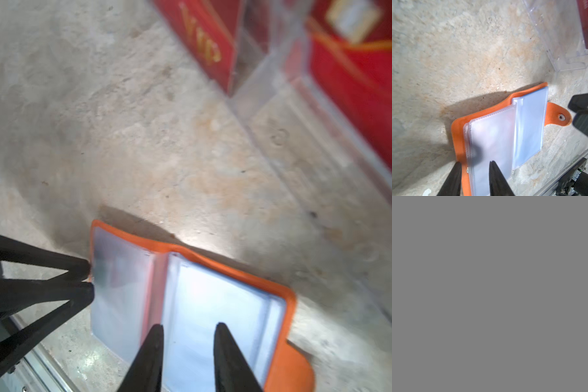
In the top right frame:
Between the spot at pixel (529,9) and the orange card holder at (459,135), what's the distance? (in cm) 13 cm.
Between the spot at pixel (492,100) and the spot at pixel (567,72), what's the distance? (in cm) 16 cm.
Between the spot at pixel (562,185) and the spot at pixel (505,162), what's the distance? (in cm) 31 cm.
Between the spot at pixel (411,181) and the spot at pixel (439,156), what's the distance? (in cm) 3 cm.
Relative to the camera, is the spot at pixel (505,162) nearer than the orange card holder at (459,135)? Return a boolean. False
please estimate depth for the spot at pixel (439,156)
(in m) 0.09 m.
